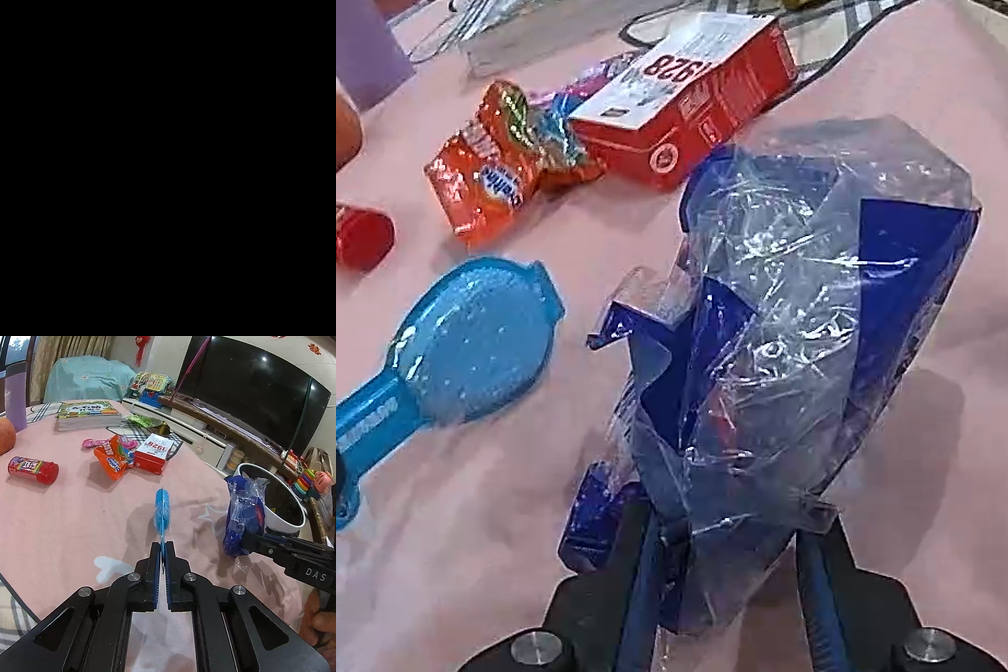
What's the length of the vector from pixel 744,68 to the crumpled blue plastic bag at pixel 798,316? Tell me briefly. It comes to 18.1 centimeters.
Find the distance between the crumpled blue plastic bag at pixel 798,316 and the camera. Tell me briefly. Somewhere near 10.2 centimeters.
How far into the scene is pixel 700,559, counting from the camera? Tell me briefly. Roughly 10.5 centimeters.
